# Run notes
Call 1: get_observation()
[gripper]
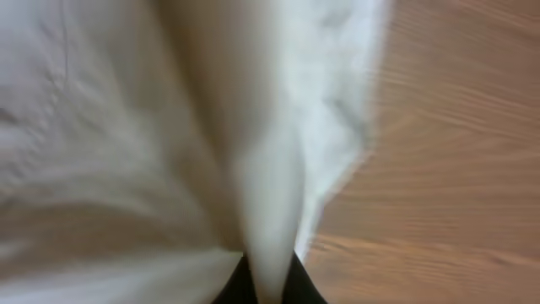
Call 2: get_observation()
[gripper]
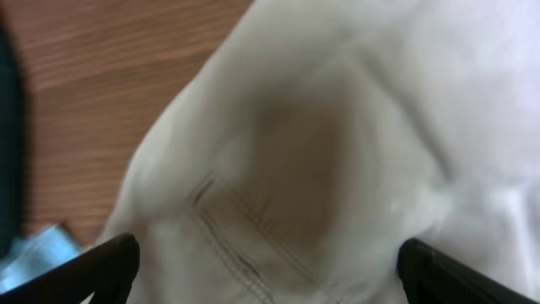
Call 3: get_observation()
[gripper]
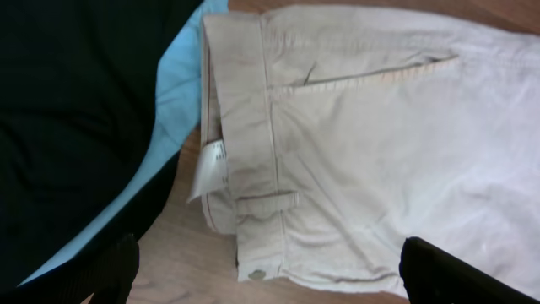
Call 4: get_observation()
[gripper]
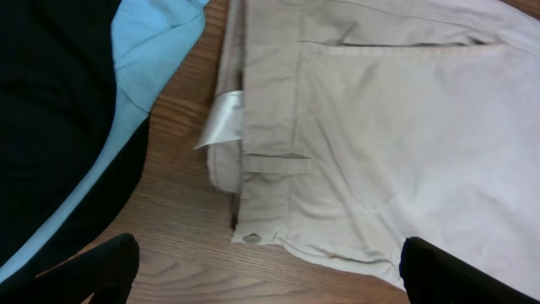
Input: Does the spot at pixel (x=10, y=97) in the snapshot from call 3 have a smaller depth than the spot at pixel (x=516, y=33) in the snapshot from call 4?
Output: yes
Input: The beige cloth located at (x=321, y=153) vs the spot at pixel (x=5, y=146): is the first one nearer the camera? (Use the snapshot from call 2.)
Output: yes
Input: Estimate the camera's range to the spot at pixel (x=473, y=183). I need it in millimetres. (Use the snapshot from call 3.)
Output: 294 mm
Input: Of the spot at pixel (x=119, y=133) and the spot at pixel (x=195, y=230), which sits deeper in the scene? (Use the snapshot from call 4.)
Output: the spot at pixel (x=195, y=230)
